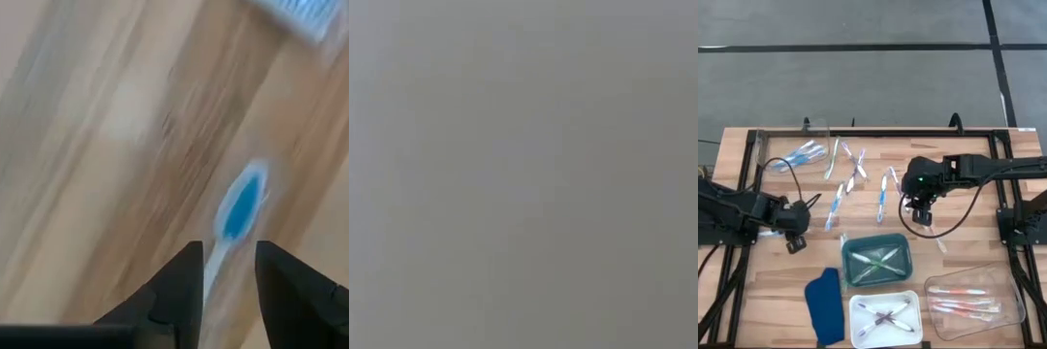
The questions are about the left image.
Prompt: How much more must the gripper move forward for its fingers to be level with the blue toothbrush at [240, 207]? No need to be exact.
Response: That'd be 0.03 meters.

